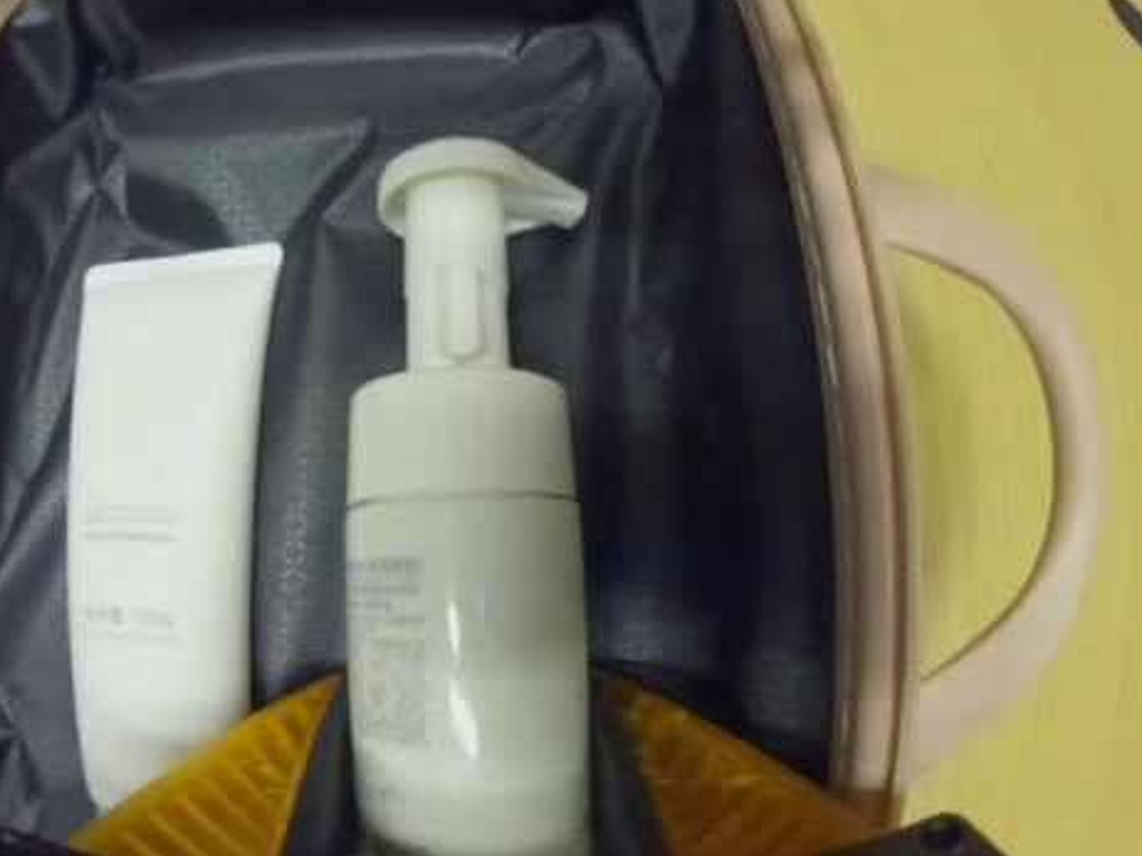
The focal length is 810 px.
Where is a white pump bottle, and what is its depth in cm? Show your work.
Pixel: (458, 476)
Edges: (346, 570), (581, 567)
Size in the image = √((581 - 346)² + (570 - 567)²) = 235 px
True size ≈ 3.4 cm
Depth = focal length × true size / size in the image = 810 × 3.4 / 235 = 11.7 cm
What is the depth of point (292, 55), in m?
0.233
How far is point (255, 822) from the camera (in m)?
0.089
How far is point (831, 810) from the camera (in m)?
0.083
